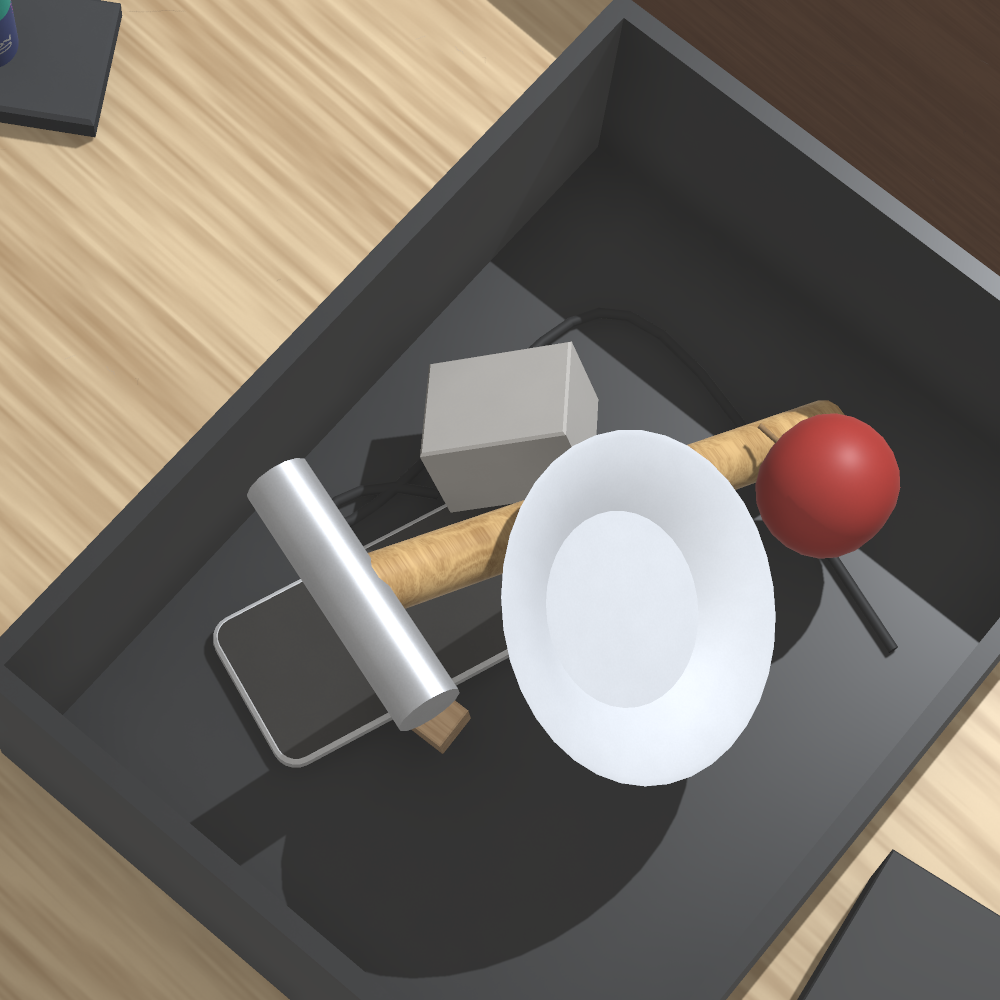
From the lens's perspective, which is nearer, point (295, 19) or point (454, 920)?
point (454, 920)

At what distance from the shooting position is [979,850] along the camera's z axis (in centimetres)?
122.3

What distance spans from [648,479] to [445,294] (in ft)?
0.55

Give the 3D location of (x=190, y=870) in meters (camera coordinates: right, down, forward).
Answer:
(-0.120, 0.143, 1.107)

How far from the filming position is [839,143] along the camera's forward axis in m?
1.95

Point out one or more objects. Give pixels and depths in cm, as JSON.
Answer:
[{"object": "block", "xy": [503, 422], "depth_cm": 120.5}]

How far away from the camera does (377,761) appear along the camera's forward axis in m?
1.22

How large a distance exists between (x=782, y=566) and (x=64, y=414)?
1.065 ft

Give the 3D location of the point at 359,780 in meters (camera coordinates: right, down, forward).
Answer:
(-0.060, 0.119, 1.214)

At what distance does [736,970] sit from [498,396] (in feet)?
0.90

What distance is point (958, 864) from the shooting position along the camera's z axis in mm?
1221

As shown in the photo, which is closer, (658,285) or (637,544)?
(637,544)

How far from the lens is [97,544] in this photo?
3.677ft

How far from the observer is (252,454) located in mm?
1193

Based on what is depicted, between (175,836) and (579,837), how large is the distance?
204mm

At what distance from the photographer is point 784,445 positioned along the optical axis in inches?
47.19

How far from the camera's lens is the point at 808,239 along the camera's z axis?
125.7 cm

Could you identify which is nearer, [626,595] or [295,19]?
[626,595]
